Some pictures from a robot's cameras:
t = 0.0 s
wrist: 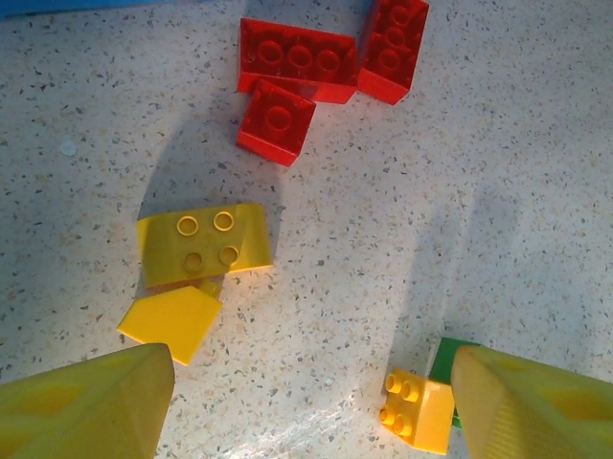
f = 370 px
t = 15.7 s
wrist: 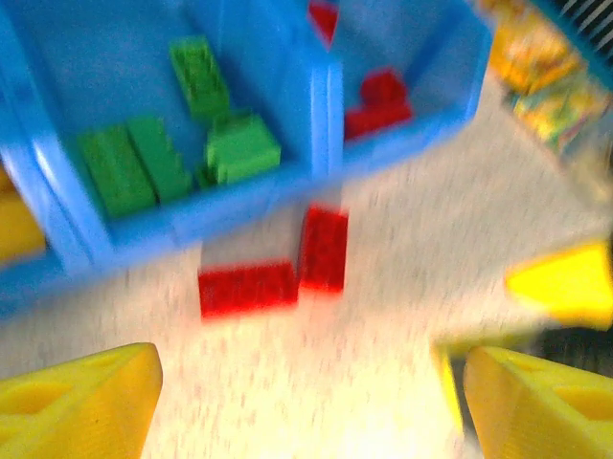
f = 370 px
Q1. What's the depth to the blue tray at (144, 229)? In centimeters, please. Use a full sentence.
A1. In this image, the depth of the blue tray at (144, 229) is roughly 20.9 centimeters.

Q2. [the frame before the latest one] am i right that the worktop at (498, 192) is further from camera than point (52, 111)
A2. Yes.

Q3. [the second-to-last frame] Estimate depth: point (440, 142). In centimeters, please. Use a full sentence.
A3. The depth of point (440, 142) is 24.2 centimeters.

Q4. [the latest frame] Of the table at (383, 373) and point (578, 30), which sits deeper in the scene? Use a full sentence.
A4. When the table at (383, 373) and point (578, 30) are compared by camera distance, the farther is point (578, 30).

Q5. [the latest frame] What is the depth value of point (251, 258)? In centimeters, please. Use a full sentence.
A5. Measured from the camera, point (251, 258) is 27.7 centimeters away.

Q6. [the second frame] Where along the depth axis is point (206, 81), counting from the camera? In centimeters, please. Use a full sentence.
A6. The scene depth at point (206, 81) is 30.0 centimeters.

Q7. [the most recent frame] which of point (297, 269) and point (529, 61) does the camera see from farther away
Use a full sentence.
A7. Out of point (297, 269) and point (529, 61), the one further from the camera is point (529, 61).

